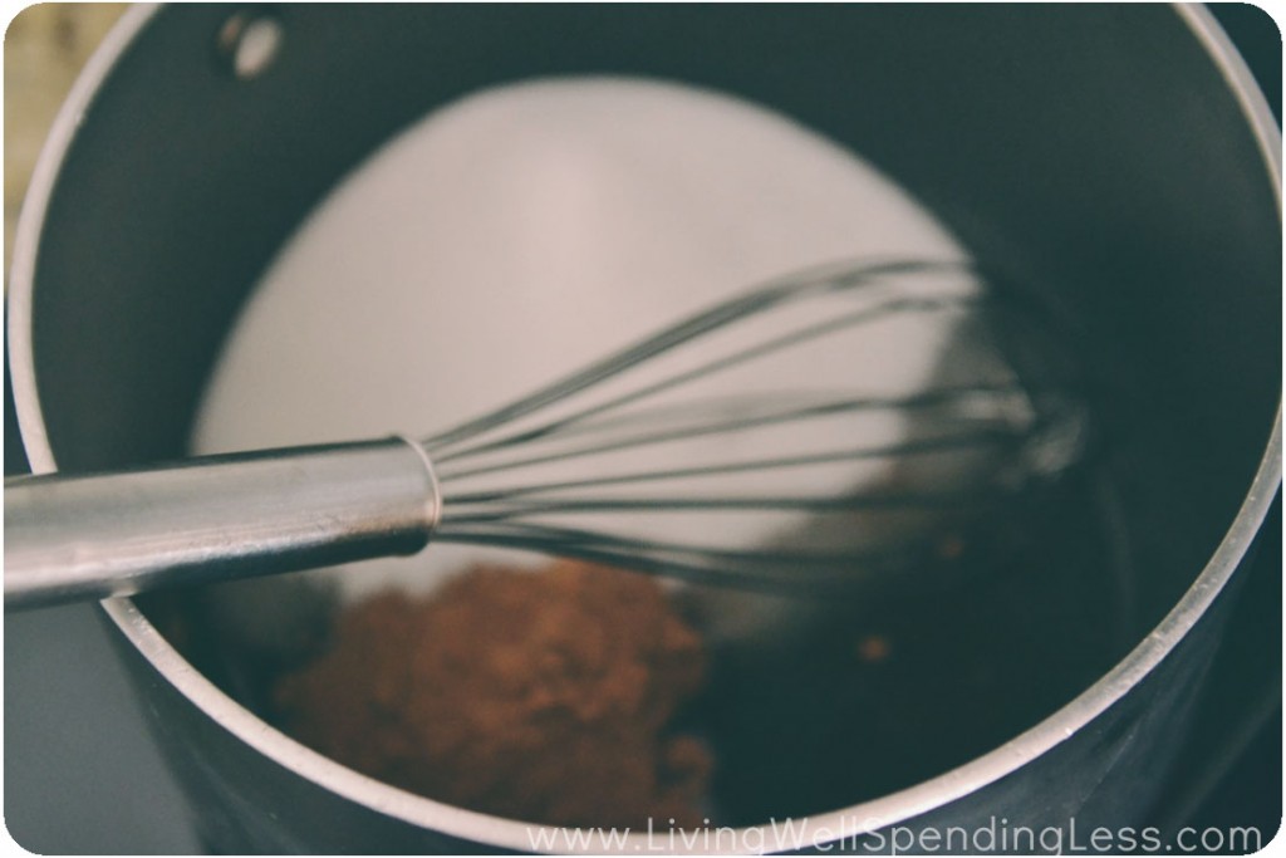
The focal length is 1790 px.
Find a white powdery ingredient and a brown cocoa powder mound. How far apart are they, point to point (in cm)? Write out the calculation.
White powdery ingredient: pixel (538, 259), depth ≈ 32.4 cm
Brown cocoa powder mound: pixel (516, 696), depth ≈ 28.9 cm
Offset in the image plane ≈ 7.4 cm
Depth offset = 32.4 − 28.9 = 3.5 cm
Straight-line distance = √(offset in the image plane² + depth offset²) = √(7.4² + 3.5²) = 8.2 cm
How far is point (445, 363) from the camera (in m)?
0.318
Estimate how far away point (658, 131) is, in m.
0.333
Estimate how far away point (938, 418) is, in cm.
32.8
